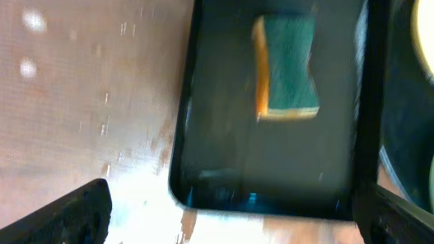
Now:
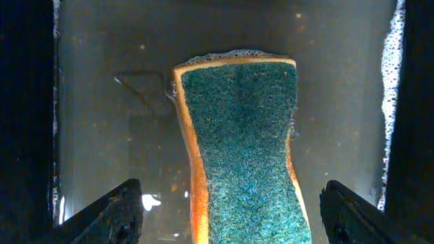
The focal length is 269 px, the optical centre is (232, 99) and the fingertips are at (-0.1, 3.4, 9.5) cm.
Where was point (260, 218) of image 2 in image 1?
[295, 90]
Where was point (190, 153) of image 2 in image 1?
[259, 62]
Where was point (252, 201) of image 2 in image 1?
[291, 82]
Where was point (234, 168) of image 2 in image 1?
[283, 64]
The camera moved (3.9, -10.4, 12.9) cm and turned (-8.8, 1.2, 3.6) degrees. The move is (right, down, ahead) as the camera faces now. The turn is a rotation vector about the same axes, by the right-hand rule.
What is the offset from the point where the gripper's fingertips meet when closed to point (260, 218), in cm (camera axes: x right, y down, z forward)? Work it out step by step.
Match in image 1: (295, 90)
Lens distortion: small
Without the rotation = (295, 90) rotated by (8.8, -1.2, -3.6) degrees = (288, 44)
Disparity in y = 44 − 218 = -174 px
Pixels from centre = 44 − 99 = -55 px
Depth = (focal length × move down − pixels from centre × move ahead) / disparity = (269 × (-10.4) − (-55) × 12.9) / (-174) = (-2797.6 − (-709.5)) / (-174) = -2088.1 / (-174) = 12.0 cm
Right of the camera = (x − centre x) × depth / focal length = (260 − 232) × 12.0 / 269 = 1.2 cm
Down from the camera = (y − centre y) × depth / focal length = (218 − 99) × 12.0 / 269 = 5.3 cm
From the fingertips = (right, down, depth) − fingertips = (1.2, 5.3, 12.0) − (-0.1, 3.4, 9.5) = (1.3, 1.9, 2.5) cm
If I closed now, would that point be between the fingertips? no
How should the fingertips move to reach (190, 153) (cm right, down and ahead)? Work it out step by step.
Match in image 1: (259, 62)
Lens distortion: small
Without the rotation = (259, 62) rotated by (8.8, -1.2, -3.6) degrees = (250, 17)
Disparity in y = 17 − 153 = -136 px
Pixels from centre = 17 − 99 = -82 px
Depth = (focal length × move down − pixels from centre × move ahead) / disparity = (269 × (-10.4) − (-82) × 12.9) / (-136) = (-2797.6 − (-1057.8)) / (-136) = -1739.8 / (-136) = 12.8 cm
Right of the camera = (x − centre x) × depth / focal length = (190 − 232) × 12.8 / 269 = -2.0 cm
Down from the camera = (y − centre y) × depth / focal length = (153 − 99) × 12.8 / 269 = 2.6 cm
From the fingertips = (right, down, depth) − fingertips = (-2.0, 2.6, 12.8) − (-0.1, 3.4, 9.5) = (-1.9, -0.8, 3.3) cm
If I closed now, would that point be between the fingertips? no
